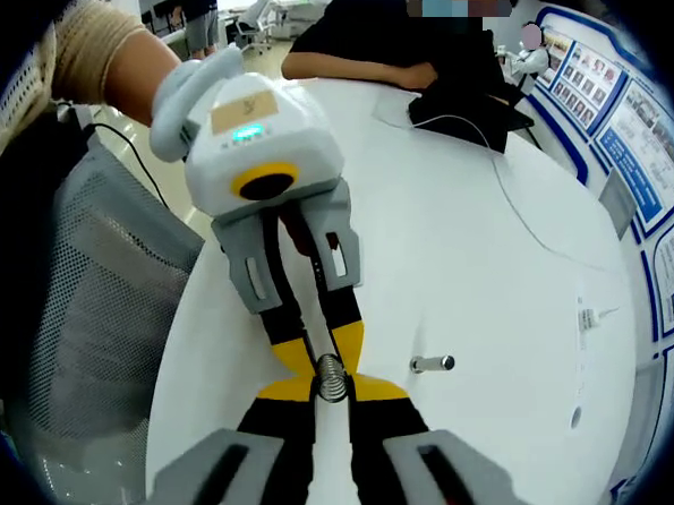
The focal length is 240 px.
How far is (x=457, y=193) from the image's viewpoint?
0.312 metres

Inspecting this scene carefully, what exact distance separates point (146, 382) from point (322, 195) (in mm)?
287

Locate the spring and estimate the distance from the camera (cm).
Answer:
(330, 378), 11.2 cm

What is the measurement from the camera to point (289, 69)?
45.6 centimetres

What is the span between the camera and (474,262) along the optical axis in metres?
0.260

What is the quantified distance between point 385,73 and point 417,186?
13.87 inches

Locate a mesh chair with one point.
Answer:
(90, 323)

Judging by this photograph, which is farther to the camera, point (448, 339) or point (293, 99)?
point (448, 339)

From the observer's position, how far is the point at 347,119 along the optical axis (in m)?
0.367

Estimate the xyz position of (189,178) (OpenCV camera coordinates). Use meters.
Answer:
(-0.055, -0.029, 0.075)

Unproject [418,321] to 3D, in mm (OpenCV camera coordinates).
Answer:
(81, 67, 221)

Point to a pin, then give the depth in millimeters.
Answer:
(432, 365), 164 millimeters

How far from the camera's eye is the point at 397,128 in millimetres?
370

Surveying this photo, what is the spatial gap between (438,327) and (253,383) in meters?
0.187

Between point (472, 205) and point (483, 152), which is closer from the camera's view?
point (472, 205)

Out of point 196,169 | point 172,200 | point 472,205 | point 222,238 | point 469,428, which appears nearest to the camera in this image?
point 196,169

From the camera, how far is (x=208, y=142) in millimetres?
70

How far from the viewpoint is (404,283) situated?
238 mm

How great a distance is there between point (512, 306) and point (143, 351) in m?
0.445

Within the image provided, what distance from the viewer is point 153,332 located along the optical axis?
7.94 inches
